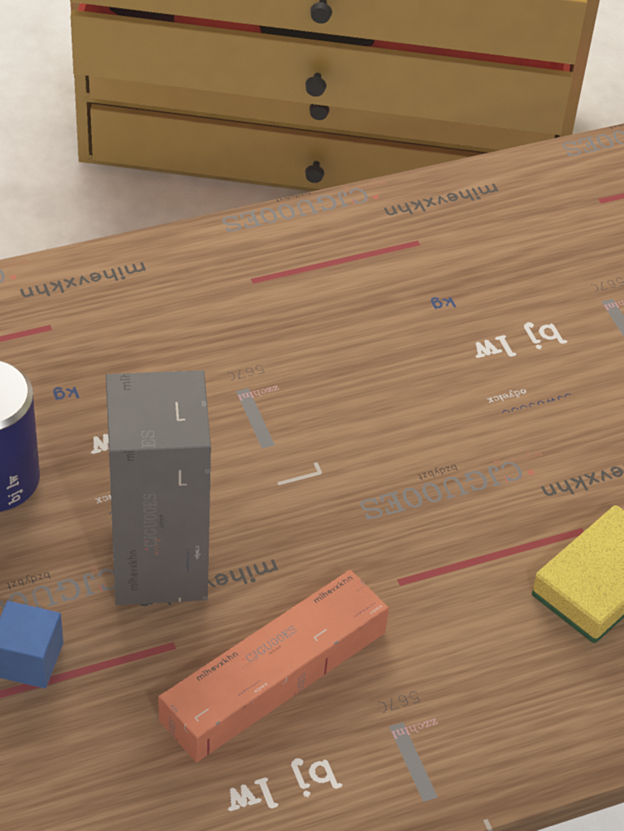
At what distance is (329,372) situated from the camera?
5.472ft

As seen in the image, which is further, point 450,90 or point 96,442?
point 450,90

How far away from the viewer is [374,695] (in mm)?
1458

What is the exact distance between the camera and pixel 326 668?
1.461 m

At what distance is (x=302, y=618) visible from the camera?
57.33 inches

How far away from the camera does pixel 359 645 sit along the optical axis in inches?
58.11

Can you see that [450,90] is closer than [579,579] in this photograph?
No

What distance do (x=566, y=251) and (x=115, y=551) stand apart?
56.9cm

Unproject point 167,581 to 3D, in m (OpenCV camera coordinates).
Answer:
(-0.111, 0.128, 1.480)

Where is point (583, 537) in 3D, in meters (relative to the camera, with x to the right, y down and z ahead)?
(0.216, 0.097, 1.529)

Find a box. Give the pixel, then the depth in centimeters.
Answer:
(272, 665), 142.8 centimeters

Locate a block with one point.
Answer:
(29, 643)

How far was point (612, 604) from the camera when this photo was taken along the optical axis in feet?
4.884

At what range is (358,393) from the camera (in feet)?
5.424

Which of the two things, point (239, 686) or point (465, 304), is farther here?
point (465, 304)

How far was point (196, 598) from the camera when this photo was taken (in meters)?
1.502

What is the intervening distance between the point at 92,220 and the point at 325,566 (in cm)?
129.4

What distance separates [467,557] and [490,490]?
7.3cm

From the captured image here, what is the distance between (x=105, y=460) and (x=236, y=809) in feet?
1.115
